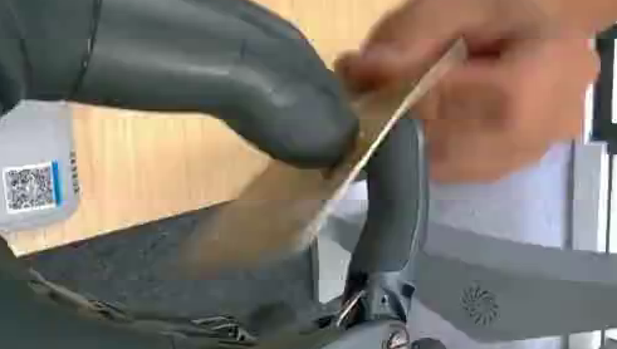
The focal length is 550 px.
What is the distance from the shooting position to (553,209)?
9.714 feet

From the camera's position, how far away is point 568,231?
10.389 feet

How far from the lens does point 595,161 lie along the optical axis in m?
3.041

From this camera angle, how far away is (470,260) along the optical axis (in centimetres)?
128.0

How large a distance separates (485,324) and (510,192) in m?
1.360

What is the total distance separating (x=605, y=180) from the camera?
3.079 metres

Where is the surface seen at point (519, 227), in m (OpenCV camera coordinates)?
(1.042, 0.264, 2.609)

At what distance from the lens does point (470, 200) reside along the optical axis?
2190 millimetres

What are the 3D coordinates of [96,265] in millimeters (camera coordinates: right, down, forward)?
(-417, 180, 1112)

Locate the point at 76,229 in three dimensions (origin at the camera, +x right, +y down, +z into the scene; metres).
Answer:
(-0.131, 0.031, 0.320)

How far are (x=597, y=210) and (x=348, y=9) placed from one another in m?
3.107

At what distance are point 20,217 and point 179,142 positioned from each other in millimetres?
116

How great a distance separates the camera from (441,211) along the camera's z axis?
2021 millimetres

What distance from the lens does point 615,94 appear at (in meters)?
3.137

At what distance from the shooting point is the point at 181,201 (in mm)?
373
